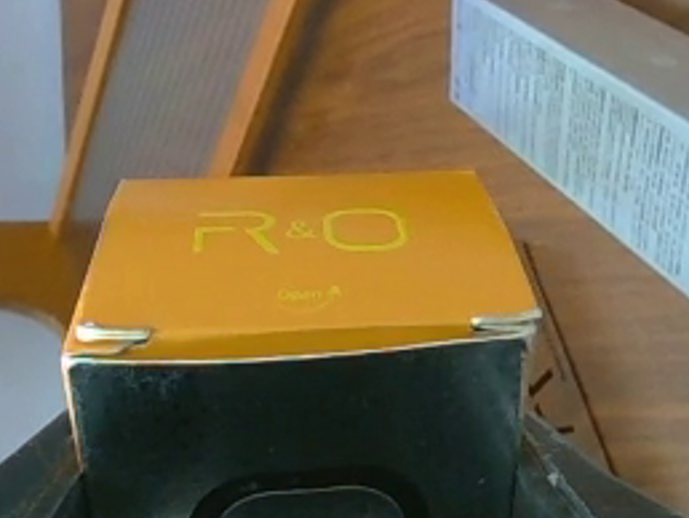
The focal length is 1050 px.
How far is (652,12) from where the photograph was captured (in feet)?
1.12

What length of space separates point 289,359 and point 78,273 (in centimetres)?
62.4

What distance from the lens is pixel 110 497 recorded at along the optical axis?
107mm

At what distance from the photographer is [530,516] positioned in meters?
0.10

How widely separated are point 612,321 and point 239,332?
276mm

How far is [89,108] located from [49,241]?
0.10 metres

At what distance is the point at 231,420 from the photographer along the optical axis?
10.5 centimetres

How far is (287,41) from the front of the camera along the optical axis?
0.48m

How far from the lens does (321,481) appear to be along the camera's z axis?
110 mm

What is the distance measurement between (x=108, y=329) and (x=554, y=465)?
4.8cm

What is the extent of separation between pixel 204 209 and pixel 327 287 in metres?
0.03

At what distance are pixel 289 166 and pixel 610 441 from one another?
0.23 m

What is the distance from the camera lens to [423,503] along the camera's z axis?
0.11 m

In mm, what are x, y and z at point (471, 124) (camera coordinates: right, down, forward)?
(49, -53, 415)

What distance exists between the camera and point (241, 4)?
0.52 metres

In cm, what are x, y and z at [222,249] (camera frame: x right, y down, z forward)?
(-1.4, -0.1, 11.9)

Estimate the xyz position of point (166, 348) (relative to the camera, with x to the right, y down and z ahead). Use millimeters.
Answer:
(-17, 9, 102)

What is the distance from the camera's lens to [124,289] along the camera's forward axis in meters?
0.11
